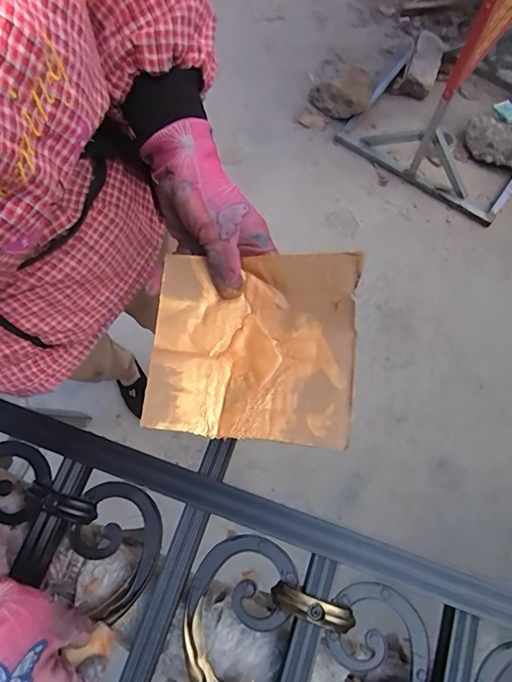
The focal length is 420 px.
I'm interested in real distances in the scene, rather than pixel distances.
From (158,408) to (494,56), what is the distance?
1820 millimetres

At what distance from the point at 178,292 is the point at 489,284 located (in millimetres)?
1242

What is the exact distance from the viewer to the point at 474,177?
4.456 feet

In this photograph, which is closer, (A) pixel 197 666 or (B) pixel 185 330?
(B) pixel 185 330

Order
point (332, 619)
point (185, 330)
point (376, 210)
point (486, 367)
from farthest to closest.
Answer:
point (376, 210)
point (486, 367)
point (332, 619)
point (185, 330)

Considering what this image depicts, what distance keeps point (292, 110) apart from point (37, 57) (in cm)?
141.2

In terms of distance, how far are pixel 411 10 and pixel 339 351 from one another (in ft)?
5.910

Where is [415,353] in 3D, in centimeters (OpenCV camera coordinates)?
(46.6, 3.6, 124.2)

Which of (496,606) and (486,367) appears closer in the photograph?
(496,606)

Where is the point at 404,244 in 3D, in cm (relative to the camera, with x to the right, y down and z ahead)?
(45.7, -29.9, 130.4)

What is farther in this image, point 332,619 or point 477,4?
point 477,4

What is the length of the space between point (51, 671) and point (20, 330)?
26.4 centimetres

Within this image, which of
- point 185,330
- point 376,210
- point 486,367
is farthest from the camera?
point 376,210

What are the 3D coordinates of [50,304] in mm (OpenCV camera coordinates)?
(-181, -33, 374)

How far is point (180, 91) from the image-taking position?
31.6 cm

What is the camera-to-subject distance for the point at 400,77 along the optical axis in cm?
144.0

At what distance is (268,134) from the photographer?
1473 millimetres

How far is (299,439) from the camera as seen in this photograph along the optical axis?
1.001ft

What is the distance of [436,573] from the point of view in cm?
39.4

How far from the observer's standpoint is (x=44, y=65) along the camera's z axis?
0.217 m

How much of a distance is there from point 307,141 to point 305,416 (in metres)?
1.304

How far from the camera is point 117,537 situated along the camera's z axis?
42.6cm

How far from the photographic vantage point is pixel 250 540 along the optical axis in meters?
0.422
